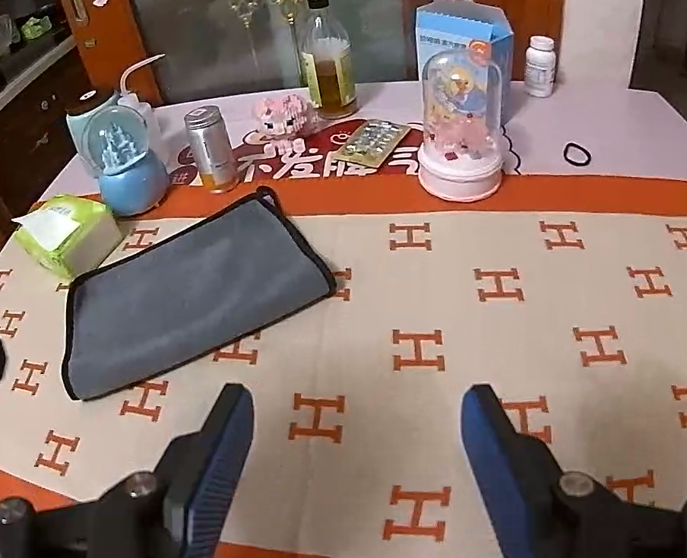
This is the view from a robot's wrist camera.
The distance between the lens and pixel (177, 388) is 0.42m.
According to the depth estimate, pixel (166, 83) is 0.87m from the camera.
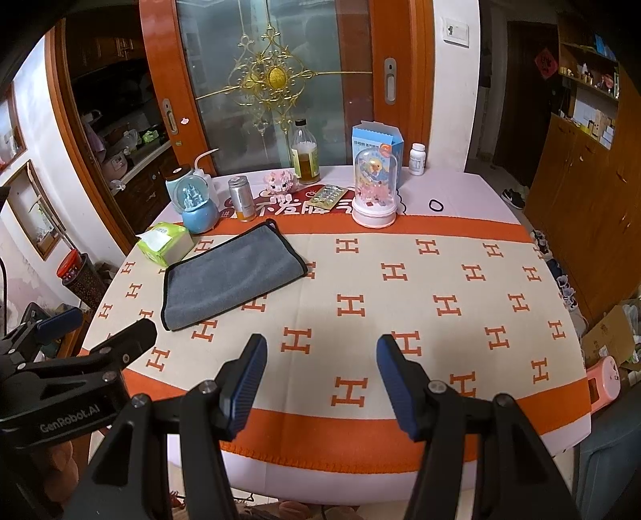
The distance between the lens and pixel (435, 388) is 0.08m.
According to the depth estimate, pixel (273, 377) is 0.34m from the camera.
